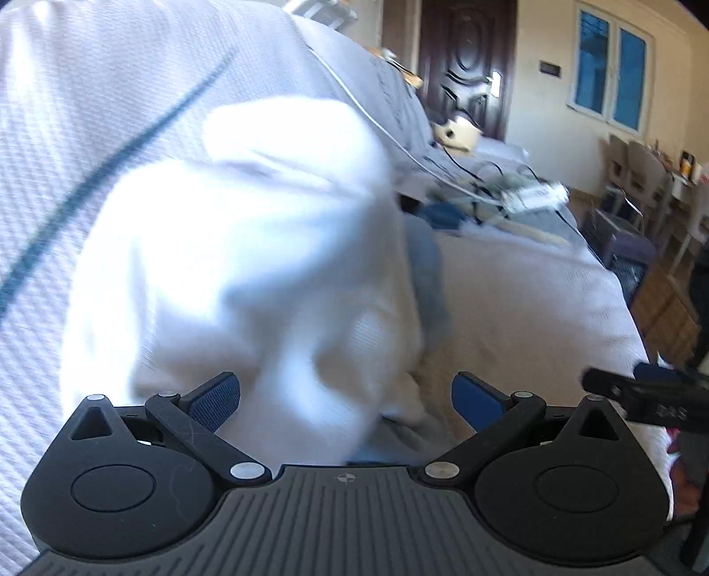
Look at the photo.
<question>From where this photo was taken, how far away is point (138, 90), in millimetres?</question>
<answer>It's 227 millimetres away.</answer>
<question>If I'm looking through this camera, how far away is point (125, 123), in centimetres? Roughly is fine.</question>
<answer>Depth: 22 centimetres.</answer>
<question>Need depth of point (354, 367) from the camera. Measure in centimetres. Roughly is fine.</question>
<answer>20 centimetres, roughly.</answer>
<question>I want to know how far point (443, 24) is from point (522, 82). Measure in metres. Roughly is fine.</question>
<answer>It's about 1.05 metres.</answer>
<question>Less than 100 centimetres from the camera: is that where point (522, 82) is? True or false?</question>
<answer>False.</answer>
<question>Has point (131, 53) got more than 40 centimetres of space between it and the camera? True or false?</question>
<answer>False.</answer>
